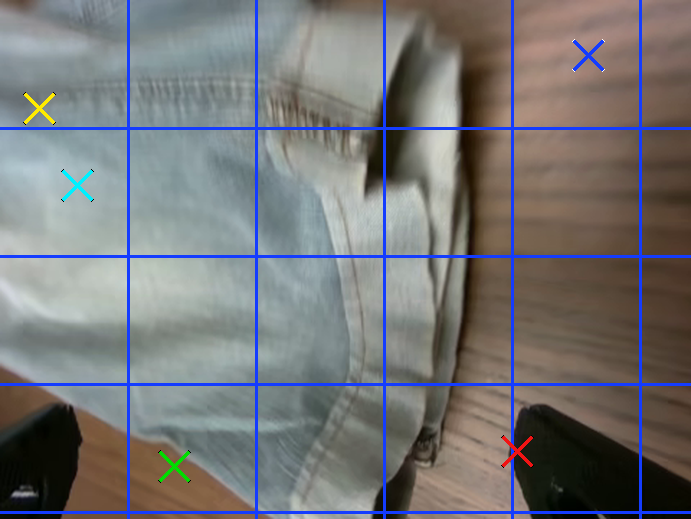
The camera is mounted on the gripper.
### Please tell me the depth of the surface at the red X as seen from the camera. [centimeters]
10 cm.

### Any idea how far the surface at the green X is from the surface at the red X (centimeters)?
25 cm.

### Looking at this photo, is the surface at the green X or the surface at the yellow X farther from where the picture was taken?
The surface at the green X.

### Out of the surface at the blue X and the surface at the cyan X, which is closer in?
The surface at the blue X.

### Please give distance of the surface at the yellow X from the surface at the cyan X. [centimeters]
4 cm.

